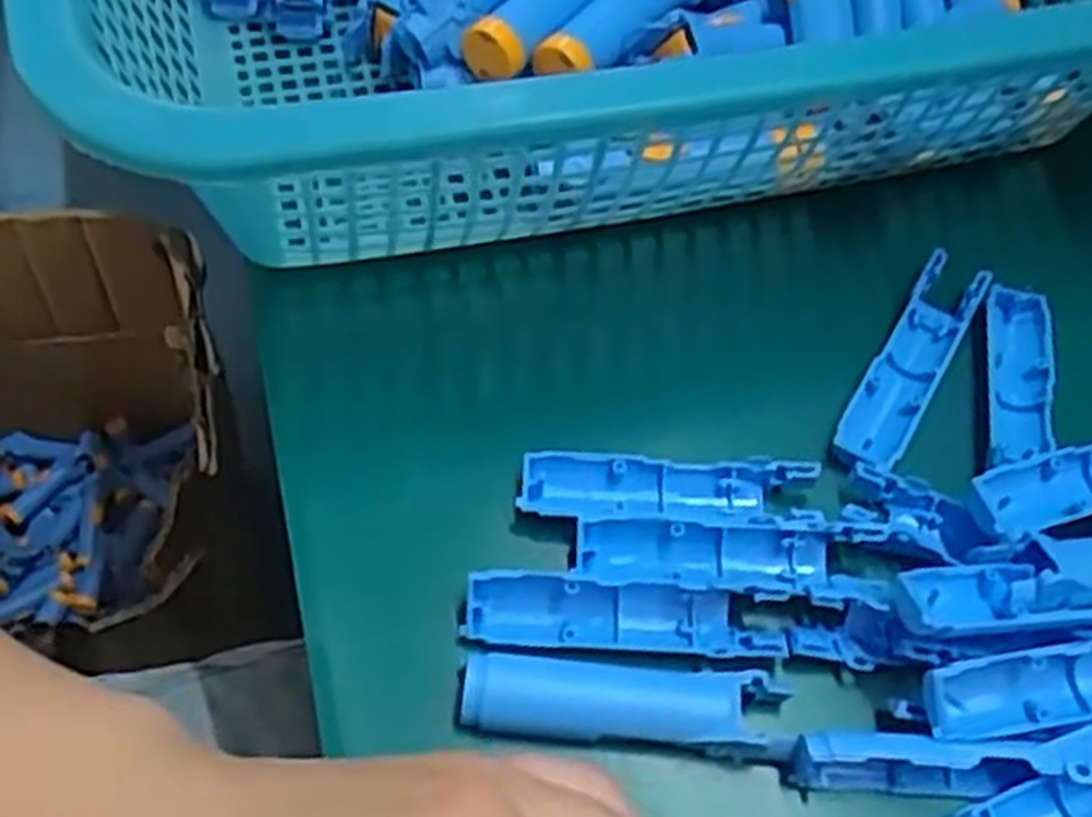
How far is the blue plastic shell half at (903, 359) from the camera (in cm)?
32.5
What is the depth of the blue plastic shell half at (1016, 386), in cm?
32.6
